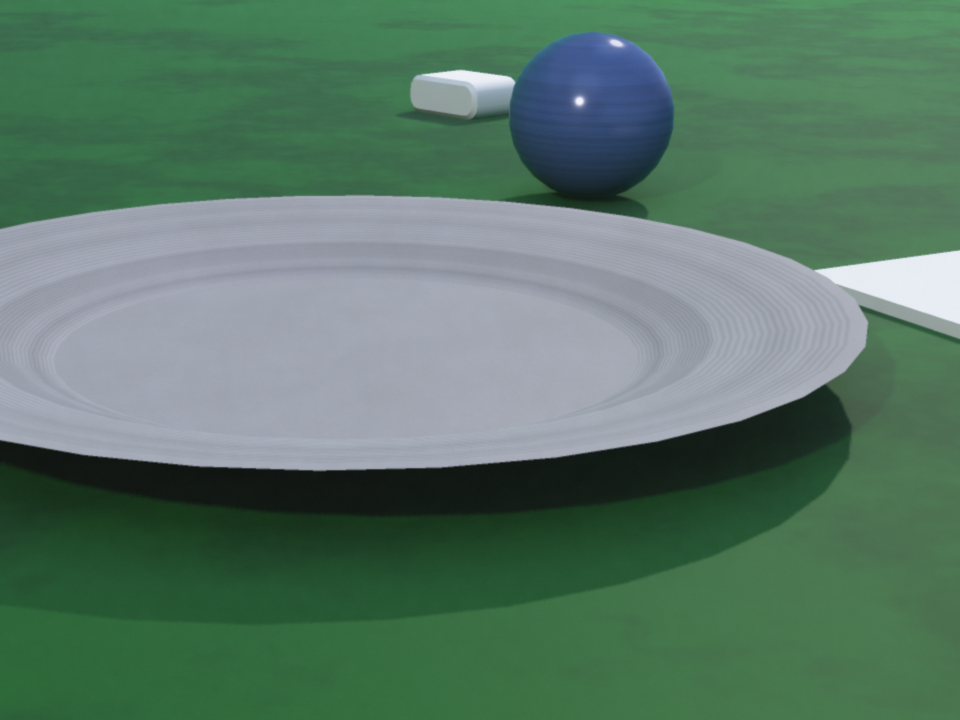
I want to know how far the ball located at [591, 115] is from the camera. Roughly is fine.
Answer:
In camera coordinates, the ball located at [591, 115] has a depth of 52 cm.
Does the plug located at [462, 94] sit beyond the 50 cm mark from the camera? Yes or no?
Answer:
yes
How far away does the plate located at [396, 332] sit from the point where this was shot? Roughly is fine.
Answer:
The z-distance from the camera to the plate located at [396, 332] is 38 cm.
